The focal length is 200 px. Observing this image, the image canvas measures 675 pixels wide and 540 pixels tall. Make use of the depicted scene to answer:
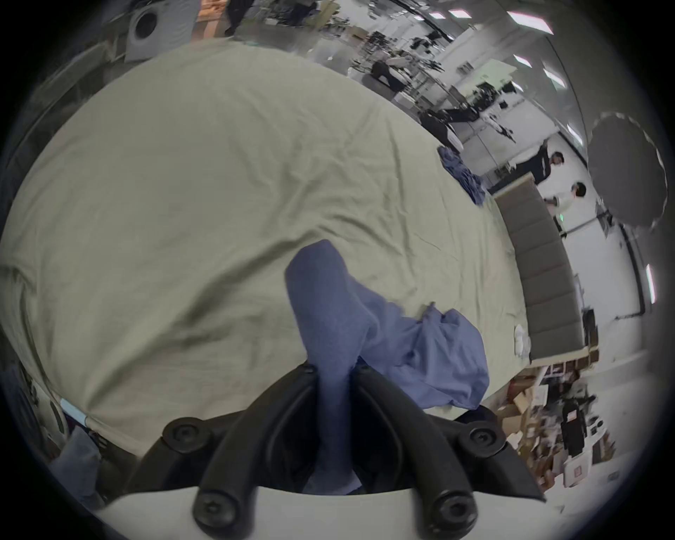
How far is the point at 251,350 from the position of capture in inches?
7.05

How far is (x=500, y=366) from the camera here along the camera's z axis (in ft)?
1.484

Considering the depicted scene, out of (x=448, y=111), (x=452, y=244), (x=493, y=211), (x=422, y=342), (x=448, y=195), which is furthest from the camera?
(x=448, y=111)

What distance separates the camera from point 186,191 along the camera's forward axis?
18.7 cm

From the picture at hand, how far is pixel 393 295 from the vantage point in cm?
29.3

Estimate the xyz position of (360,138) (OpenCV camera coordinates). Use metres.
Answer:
(0.055, -0.319, 0.411)

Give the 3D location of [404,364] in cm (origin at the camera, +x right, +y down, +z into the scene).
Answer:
(8.9, 12.4, 23.8)

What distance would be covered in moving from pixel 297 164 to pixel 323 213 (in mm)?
98

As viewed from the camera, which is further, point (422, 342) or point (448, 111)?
point (448, 111)

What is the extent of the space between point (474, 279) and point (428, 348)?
1.161 feet

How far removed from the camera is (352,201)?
315 millimetres

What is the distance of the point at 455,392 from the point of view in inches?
9.76

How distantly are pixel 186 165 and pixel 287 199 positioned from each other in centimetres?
15.4

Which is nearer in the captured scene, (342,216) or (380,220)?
(342,216)

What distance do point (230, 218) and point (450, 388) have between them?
0.391 metres

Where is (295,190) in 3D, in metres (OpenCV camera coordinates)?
(-0.060, -0.116, 0.266)

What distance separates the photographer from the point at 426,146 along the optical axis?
659 mm

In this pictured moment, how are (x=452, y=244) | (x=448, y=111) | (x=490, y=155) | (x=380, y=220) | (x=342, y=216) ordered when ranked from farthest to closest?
1. (x=490, y=155)
2. (x=448, y=111)
3. (x=452, y=244)
4. (x=380, y=220)
5. (x=342, y=216)

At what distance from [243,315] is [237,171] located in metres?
0.191

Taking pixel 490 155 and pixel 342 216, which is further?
pixel 490 155

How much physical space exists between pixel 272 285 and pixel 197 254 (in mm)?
90

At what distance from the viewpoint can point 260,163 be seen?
0.825 ft

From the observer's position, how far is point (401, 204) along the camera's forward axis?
39.0 cm
